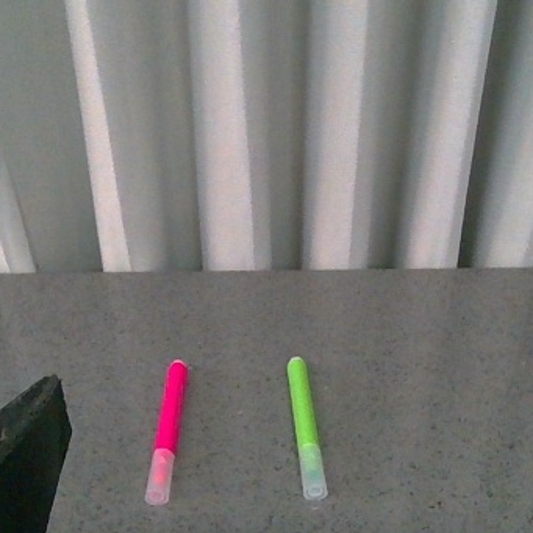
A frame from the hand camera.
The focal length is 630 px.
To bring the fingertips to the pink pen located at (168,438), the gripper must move 7cm to the left, 26cm down and 24cm forward.
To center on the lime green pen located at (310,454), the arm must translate right.
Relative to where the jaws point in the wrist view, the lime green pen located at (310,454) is 26cm down.
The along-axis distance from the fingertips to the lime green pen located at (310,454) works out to 23cm.
